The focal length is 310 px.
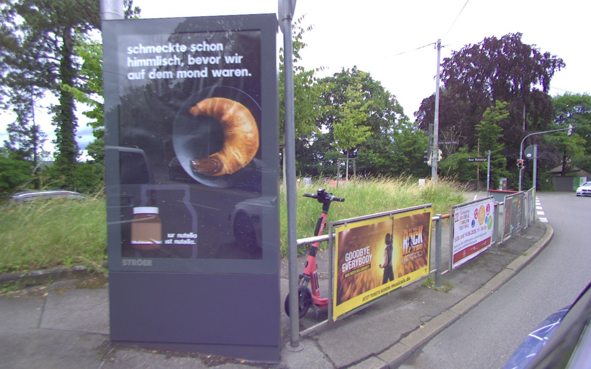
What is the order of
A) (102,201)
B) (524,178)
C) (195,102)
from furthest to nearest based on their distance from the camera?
1. (524,178)
2. (102,201)
3. (195,102)

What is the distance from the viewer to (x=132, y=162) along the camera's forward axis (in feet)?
8.11

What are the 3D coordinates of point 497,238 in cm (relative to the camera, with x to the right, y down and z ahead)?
(450, 116, 696)

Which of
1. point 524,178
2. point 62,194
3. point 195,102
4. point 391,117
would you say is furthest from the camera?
point 391,117

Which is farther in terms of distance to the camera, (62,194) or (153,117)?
(62,194)

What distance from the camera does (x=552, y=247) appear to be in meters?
6.99

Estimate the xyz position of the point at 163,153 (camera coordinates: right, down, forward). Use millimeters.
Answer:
(-1060, -234, 2449)

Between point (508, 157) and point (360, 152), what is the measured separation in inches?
639

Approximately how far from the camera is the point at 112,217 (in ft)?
8.10

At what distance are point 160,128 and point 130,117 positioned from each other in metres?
0.25

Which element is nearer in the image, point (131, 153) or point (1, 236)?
point (131, 153)

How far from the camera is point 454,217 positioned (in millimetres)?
4451

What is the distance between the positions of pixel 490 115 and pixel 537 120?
12.7 metres

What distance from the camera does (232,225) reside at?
524cm

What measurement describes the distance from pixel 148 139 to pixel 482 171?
36621mm

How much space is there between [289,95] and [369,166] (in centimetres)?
2999

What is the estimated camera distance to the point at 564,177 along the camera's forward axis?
40.6 metres

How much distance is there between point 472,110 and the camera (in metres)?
39.1

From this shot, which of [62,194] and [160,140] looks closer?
[160,140]

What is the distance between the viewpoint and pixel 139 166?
247 centimetres

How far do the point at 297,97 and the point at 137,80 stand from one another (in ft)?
4.18

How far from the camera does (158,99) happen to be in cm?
243

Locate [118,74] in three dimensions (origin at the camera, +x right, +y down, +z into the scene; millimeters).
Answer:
(-1418, -850, 2446)
